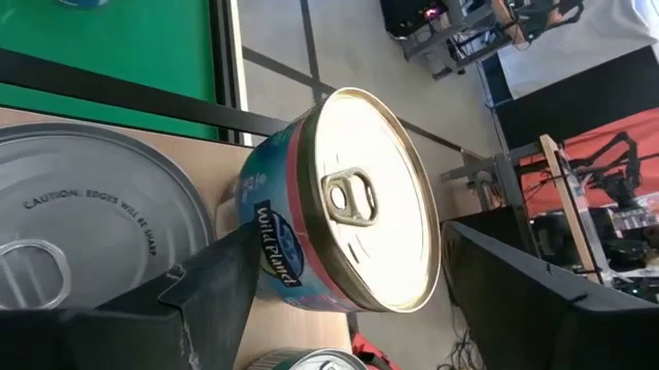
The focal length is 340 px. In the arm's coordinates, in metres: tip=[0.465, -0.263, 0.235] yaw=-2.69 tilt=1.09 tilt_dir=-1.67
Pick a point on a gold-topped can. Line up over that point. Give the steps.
Gold-topped can: pixel (354, 206)
Where the gripper would land: (349, 243)
Gap right in the picture ~ 0.004 m
Gap up in the picture ~ 0.015 m
Picture right, in the arm's axes = (cos(yaw), sin(yaw)) = (cos(-2.69), sin(-2.69)) = (-0.900, -0.436)
Picture up, in the arm's axes = (-sin(yaw), cos(yaw)) = (0.436, -0.900)
Move = gap right * picture right + gap up * picture up = 0.004 * (-0.900, -0.436) + 0.015 * (0.436, -0.900) = (0.003, -0.015) m
Goal = tip + move = (0.465, -0.263) + (0.003, -0.015) = (0.468, -0.278) m
Distance to move = sqrt(0.003**2 + (-0.015)**2) = 0.015 m
Lined up before moving (within 0.02 m)? 0.015 < 0.02, so yes
